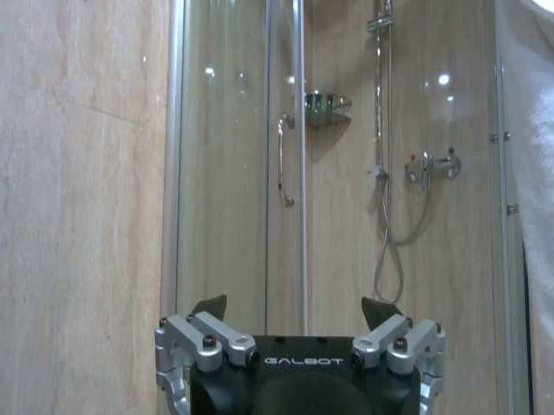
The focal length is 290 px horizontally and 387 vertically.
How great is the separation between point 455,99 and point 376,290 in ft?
2.222

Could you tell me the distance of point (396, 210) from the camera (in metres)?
1.250

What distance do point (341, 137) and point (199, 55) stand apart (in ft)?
2.554

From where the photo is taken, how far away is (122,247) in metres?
0.761

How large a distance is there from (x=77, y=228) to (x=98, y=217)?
4.9 centimetres

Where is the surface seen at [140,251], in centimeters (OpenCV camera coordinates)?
(-37.7, 9.1, 79.4)

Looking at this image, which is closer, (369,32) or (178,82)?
(178,82)

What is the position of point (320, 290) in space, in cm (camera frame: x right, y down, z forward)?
(22.0, 31.2, 142.8)

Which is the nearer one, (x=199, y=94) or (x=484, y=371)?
(x=199, y=94)

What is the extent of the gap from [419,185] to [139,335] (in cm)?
111.6

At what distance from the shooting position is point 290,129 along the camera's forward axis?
64.2 cm

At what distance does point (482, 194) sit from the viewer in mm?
1060

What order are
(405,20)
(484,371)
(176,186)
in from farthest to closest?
(405,20)
(484,371)
(176,186)

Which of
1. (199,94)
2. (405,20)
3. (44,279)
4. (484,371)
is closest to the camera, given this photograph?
(44,279)

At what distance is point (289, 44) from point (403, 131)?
0.800 meters

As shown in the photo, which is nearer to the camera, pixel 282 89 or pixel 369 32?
pixel 282 89

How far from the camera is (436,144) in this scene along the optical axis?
3.855 feet

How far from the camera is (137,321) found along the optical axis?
2.566ft

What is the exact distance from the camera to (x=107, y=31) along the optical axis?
0.754 m

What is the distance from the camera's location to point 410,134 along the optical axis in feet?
4.077

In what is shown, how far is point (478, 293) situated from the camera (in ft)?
3.432

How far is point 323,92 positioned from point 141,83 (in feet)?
3.167

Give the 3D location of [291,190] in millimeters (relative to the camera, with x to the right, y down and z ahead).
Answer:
(34, -28, 634)
